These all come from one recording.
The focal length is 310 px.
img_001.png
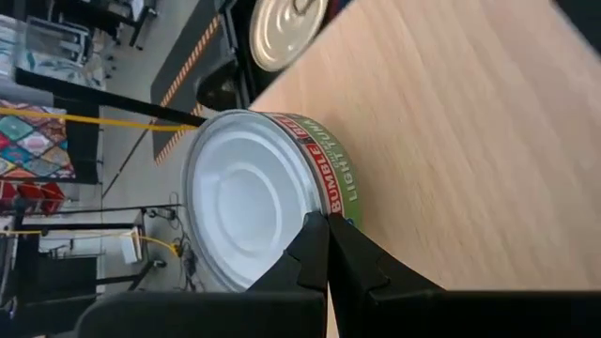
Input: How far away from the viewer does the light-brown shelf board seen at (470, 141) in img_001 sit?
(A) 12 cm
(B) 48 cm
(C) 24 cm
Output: A
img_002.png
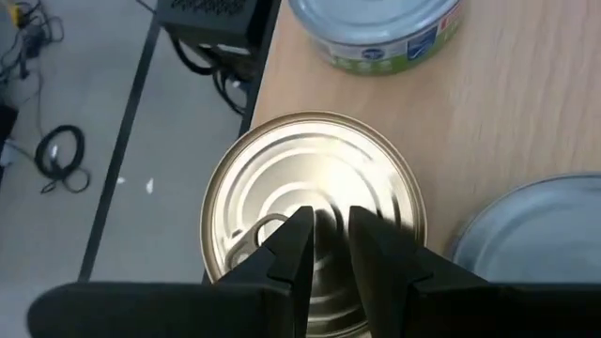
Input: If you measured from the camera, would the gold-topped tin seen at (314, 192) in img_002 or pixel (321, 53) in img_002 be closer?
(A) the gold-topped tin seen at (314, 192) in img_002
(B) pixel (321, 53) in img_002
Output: A
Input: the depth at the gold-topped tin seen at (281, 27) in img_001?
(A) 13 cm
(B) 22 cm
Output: B
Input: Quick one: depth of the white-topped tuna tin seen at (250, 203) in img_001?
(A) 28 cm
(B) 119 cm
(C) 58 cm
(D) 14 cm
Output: D
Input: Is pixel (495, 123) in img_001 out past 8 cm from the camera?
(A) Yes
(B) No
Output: A
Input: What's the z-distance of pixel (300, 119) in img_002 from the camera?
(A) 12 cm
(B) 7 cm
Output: A
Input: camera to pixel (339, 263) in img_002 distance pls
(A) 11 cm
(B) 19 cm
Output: A
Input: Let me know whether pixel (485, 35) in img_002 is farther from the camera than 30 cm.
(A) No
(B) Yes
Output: A
